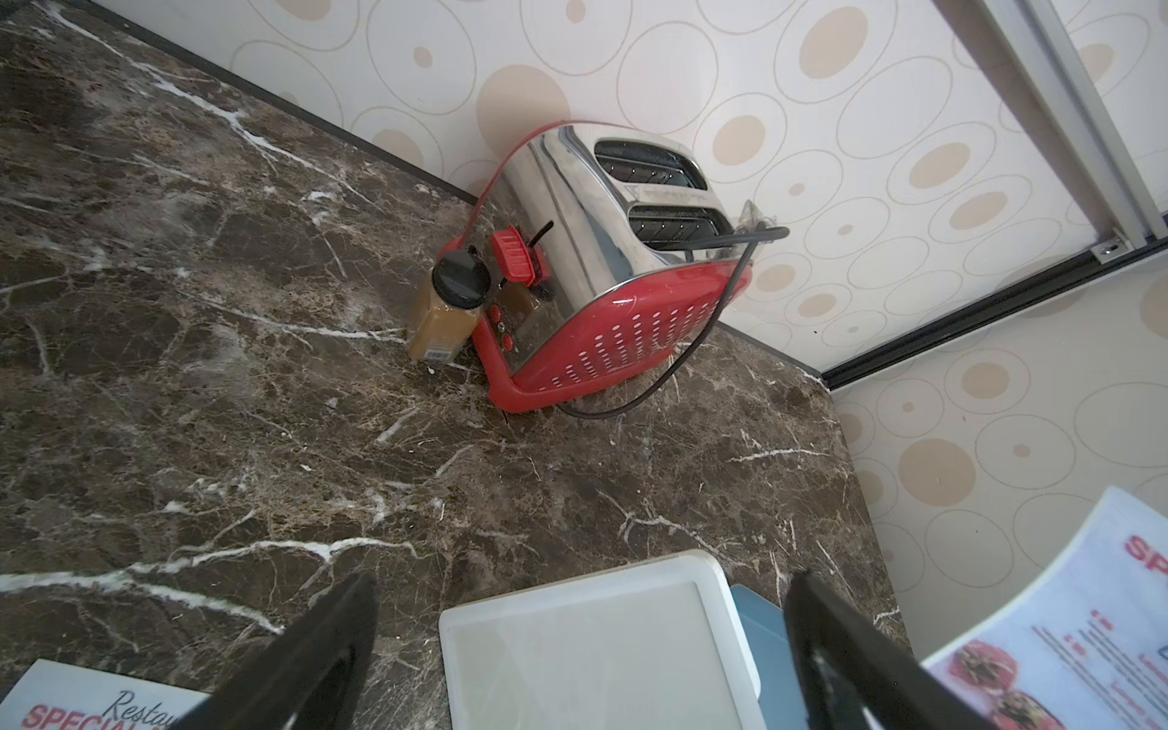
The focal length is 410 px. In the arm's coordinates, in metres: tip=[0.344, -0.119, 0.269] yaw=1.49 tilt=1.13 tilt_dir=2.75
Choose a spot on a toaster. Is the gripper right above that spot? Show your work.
Toaster: at (598, 211)
Going straight down, the gripper lands at: (374, 627)
Offset right in the picture ≈ 0.061 m
Offset up in the picture ≈ 0.242 m
Picture right, in the arm's axes = (cos(yaw), sin(yaw)) = (cos(1.49), sin(1.49)) = (0.081, 0.997)
Picture up, in the arm's axes = (-sin(yaw), cos(yaw)) = (-0.997, 0.081)
Move = offset right × picture right + offset up × picture up = 0.061 × (0.081, 0.997) + 0.242 × (-0.997, 0.081) = (-0.236, 0.080) m
New position = tip + move = (0.344, -0.119) + (-0.236, 0.080) = (0.108, -0.039) m
Length of the move = √((-0.236)² + 0.080²) = 0.249 m
Lined up (within 0.02 m)? 0.249 ≥ 0.02, so no
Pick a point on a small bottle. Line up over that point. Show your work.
Small bottle: at (452, 295)
Going straight down, the gripper lands at: (374, 627)
Offset right in the picture ≈ -0.012 m (measured in the arm's xy plane; from this camera angle, the point appears right of the landing spot)
Offset up in the picture ≈ 0.198 m
Picture right, in the arm's axes = (cos(yaw), sin(yaw)) = (cos(1.49), sin(1.49)) = (0.081, 0.997)
Picture up, in the arm's axes = (-sin(yaw), cos(yaw)) = (-0.997, 0.081)
Move = offset right × picture right + offset up × picture up = -0.012 × (0.081, 0.997) + 0.198 × (-0.997, 0.081) = (-0.198, 0.004) m
New position = tip + move = (0.344, -0.119) + (-0.198, 0.004) = (0.146, -0.115) m
Length of the move = √((-0.198)² + 0.004²) = 0.198 m
Lined up before the move (within 0.02 m)? 0.198 ≥ 0.02, so no
